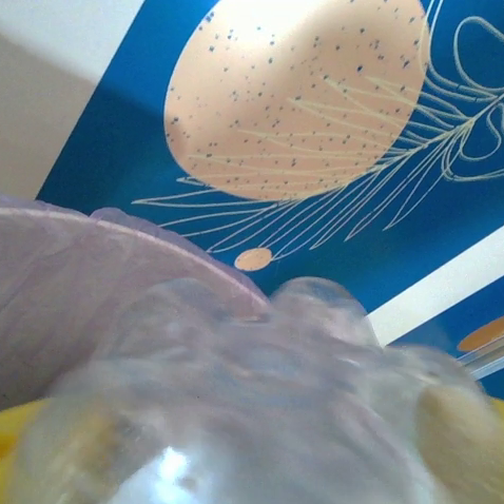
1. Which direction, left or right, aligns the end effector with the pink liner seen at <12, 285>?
left
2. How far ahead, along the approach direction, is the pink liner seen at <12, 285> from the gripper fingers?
7.8 cm
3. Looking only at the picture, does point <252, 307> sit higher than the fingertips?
yes
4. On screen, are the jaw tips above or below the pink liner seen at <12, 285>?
below
